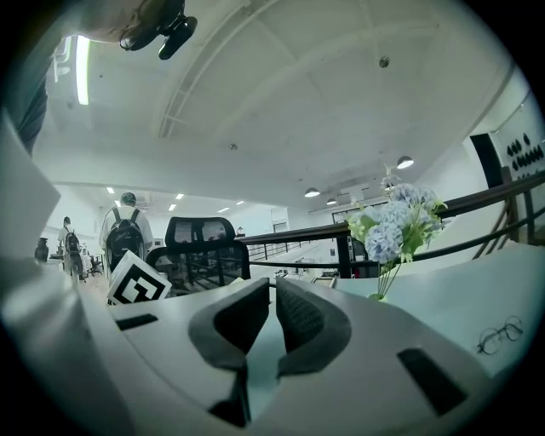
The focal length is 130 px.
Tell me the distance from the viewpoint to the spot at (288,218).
Roughly 190 inches.

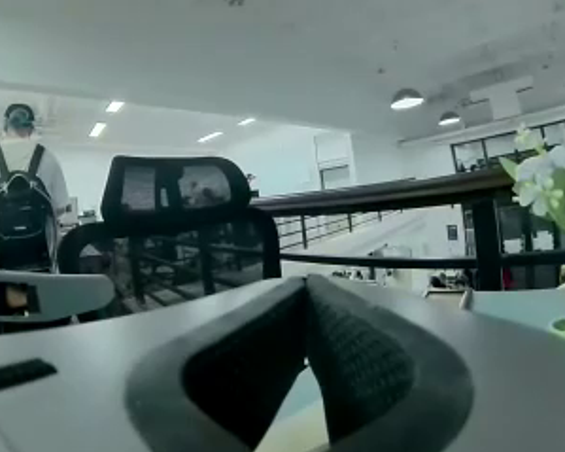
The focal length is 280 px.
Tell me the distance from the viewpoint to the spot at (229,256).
Roughly 27 inches.

